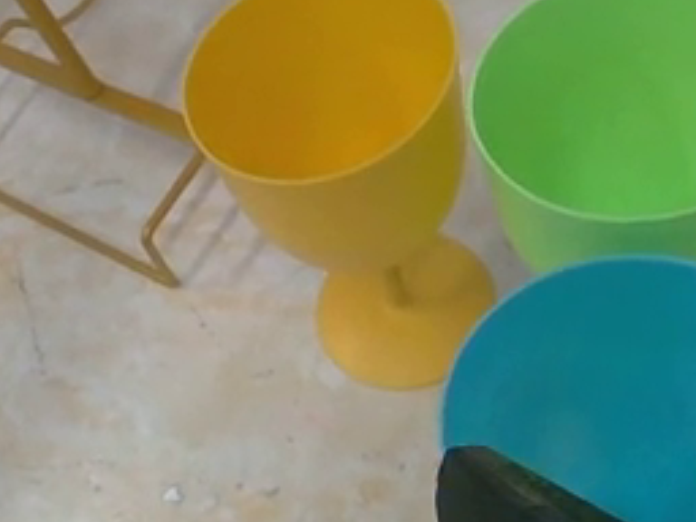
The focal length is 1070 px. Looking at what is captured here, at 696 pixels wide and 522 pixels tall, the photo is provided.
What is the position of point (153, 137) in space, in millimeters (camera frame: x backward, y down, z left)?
(-537, -63, 99)

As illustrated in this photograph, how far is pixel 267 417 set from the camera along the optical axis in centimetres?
45.2

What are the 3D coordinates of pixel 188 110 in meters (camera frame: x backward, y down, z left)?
(-0.328, -0.046, 0.049)

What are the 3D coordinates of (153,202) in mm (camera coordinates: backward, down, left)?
(-518, -29, 95)

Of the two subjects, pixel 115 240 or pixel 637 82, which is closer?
pixel 637 82

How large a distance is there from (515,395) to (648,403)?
0.043 meters

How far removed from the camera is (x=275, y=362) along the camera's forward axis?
0.463m

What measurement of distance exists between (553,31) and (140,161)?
10.31 inches

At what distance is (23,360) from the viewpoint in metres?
0.489

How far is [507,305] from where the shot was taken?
0.274 meters

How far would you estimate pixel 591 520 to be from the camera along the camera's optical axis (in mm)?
120

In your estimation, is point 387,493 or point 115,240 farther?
point 115,240

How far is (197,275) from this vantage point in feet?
1.617

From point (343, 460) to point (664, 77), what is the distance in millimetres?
189

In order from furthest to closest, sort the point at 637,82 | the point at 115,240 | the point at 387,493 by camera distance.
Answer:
the point at 115,240 → the point at 387,493 → the point at 637,82

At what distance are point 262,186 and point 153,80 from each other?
0.264 m

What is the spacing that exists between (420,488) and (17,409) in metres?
0.189

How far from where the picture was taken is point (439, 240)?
1.547 feet

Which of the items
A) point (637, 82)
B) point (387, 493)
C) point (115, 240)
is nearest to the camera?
point (637, 82)

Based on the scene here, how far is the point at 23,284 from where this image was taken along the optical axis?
0.511 metres

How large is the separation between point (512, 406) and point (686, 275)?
54mm

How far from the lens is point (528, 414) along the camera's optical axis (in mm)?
299
